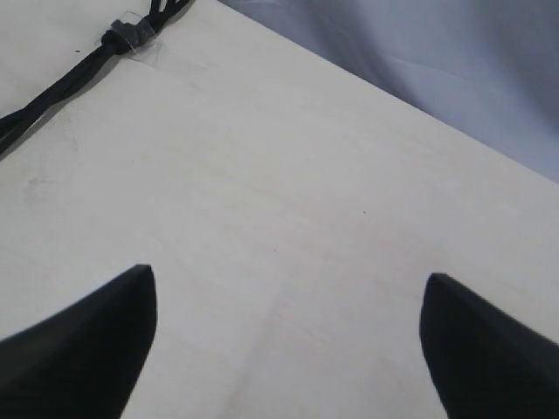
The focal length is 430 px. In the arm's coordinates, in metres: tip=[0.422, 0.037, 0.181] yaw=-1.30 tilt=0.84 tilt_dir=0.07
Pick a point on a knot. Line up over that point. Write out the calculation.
Knot: at (127, 37)
Going straight down, the gripper lands at: (210, 366)
Error right in the image ≈ -0.097 m
Error up in the image ≈ 0.275 m
Image right, in the arm's axes = (cos(yaw), sin(yaw)) = (cos(-1.30), sin(-1.30)) = (0.267, -0.964)
Image up, in the arm's axes = (-sin(yaw), cos(yaw)) = (0.964, 0.267)
Move = error right * image right + error up * image up = -0.097 * (0.267, -0.964) + 0.275 * (0.964, 0.267) = (0.239, 0.167) m
Target = tip + move = (0.422, 0.037) + (0.239, 0.167) = (0.661, 0.204) m
Length of the move = sqrt(0.239^2 + 0.167^2) = 0.292 m
Lined up to begin with (within 0.02 m)? 0.292 >= 0.02, so no
